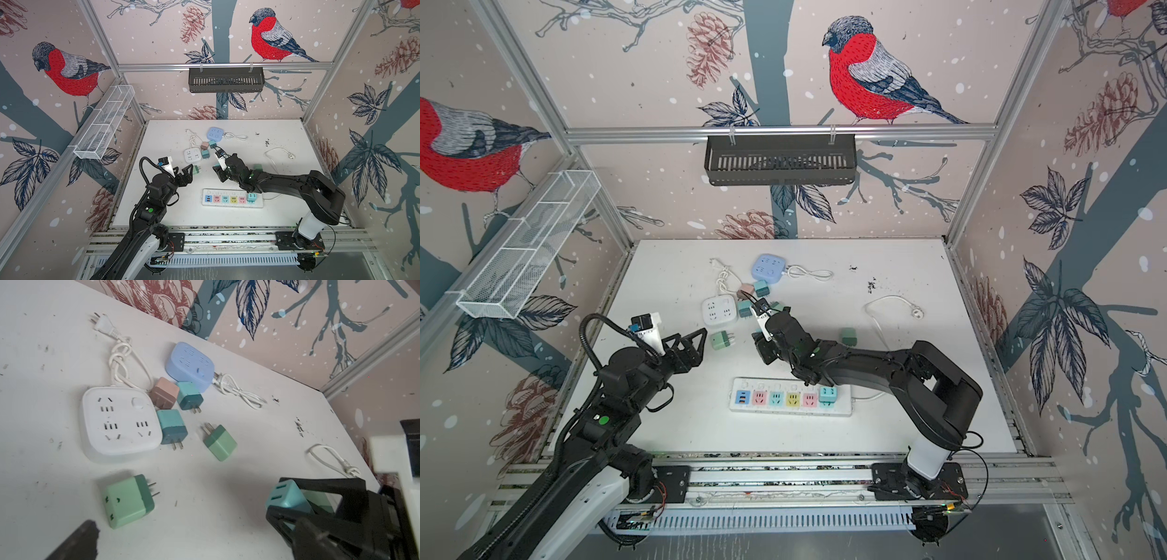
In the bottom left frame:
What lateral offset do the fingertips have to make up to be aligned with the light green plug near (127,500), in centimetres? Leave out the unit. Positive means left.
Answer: 7.0
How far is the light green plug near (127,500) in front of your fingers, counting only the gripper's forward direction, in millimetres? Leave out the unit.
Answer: 109
